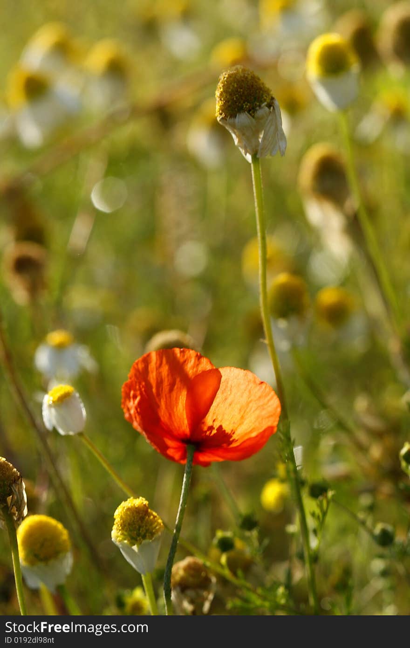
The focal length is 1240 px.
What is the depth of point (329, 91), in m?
0.408
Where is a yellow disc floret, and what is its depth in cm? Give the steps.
Position in the image: (241, 93)
Endpoints: (216, 97), (269, 89)
Size in the image = √((269 - 216)² + (97 - 89)²) = 54 px
Physical size ≈ 1.3 cm
Depth = focal length · physical size / size in the image = 1240 · 1.3 / 54 = 29.9 cm
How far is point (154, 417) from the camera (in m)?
0.301
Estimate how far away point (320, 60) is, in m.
0.410
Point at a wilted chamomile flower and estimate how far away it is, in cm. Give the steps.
Position in the image: (249, 113)
Endpoints: (228, 69), (270, 155)
Size in the image = √((270 - 228)² + (155 - 69)²) = 96 px
Physical size ≈ 2.3 cm
Depth = focal length · physical size / size in the image = 1240 · 2.3 / 96 = 29.7 cm
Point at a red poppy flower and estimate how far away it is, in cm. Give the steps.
Position in the image: (199, 407)
Endpoints: (122, 386), (275, 428)
Size in the image = √((275 - 122)² + (428 - 386)²) = 159 px
Physical size ≈ 3.8 cm
Depth = focal length · physical size / size in the image = 1240 · 3.8 / 159 = 29.6 cm
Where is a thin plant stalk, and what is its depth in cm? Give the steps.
Position in the image: (280, 381)
Endpoints: (255, 157), (316, 611)
Size in the image = √((316 - 255)² + (611 - 157)²) = 458 px
Physical size ≈ 11.3 cm
Depth = focal length · physical size / size in the image = 1240 · 11.3 / 458 = 30.6 cm
